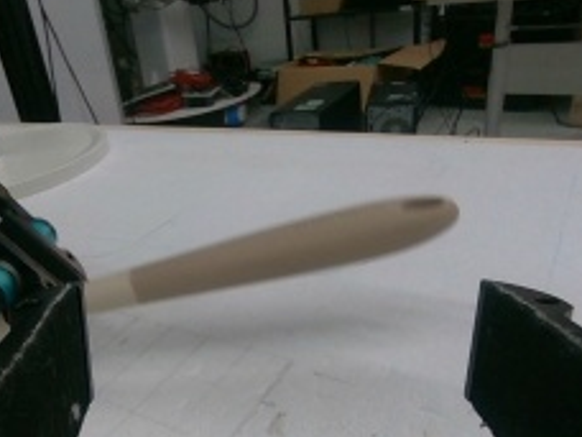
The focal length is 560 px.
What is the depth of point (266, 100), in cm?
330.1
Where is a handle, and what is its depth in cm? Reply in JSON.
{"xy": [348, 236], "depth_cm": 19.4}
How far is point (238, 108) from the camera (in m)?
3.095
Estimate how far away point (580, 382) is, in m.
0.070
